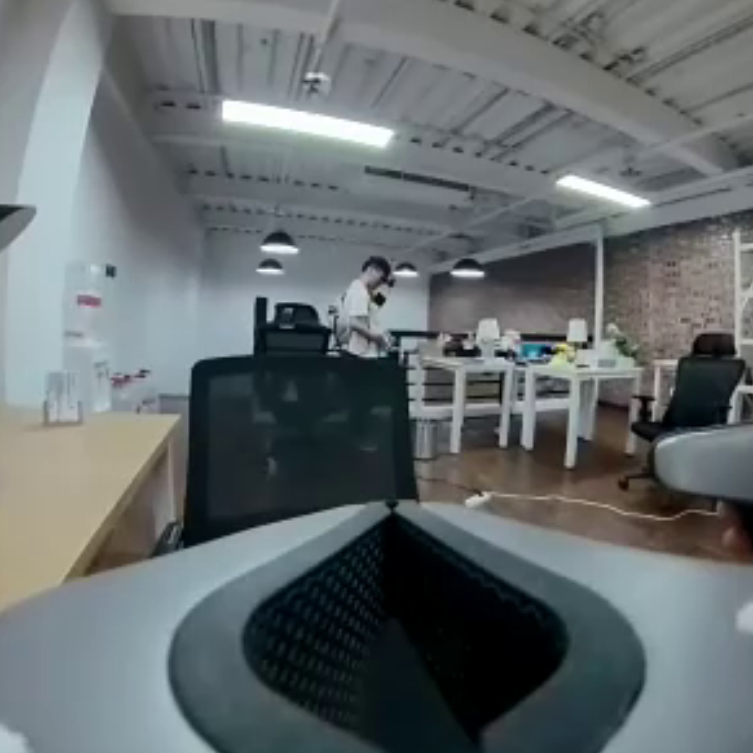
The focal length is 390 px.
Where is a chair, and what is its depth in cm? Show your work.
Pixel: (298, 446)
Opposite edges: (189, 455), (408, 430)
Span in the image = √((408 − 189)² + (455 − 430)²) = 220 px
Actual span ≈ 47.5 cm
Depth = focal length × actual span ÷ span in the image = 390 × 47.5 ÷ 220 = 84.2 cm
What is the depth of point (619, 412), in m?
4.672
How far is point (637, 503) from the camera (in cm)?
220.9
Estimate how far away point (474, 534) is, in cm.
8.7
